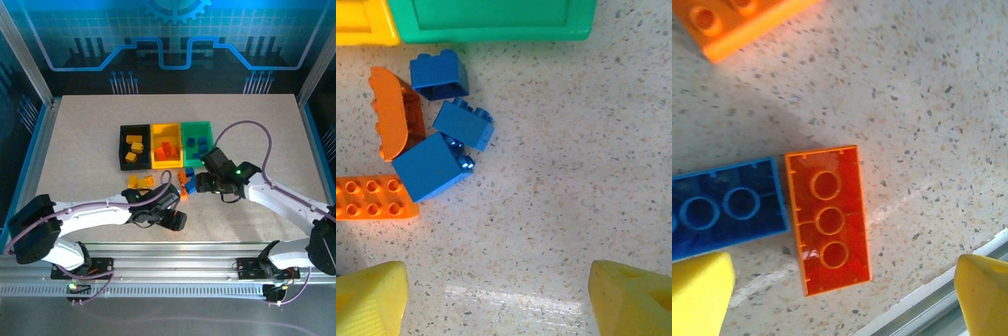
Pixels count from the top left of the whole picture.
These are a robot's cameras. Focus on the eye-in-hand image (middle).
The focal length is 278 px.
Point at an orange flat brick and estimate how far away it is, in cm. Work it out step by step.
Location: (369, 199)
Endpoints: (371, 175), (372, 220)
Size in pixels = sqrt((372 - 371)^2 + (220 - 175)^2) = 45 px
True size: about 3.1 cm
Depth = focal length * true size / size in pixels = 278 * 3.1 / 45 = 19.2 cm
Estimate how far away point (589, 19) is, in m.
0.157
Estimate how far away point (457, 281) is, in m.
0.206
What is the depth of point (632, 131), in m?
0.188
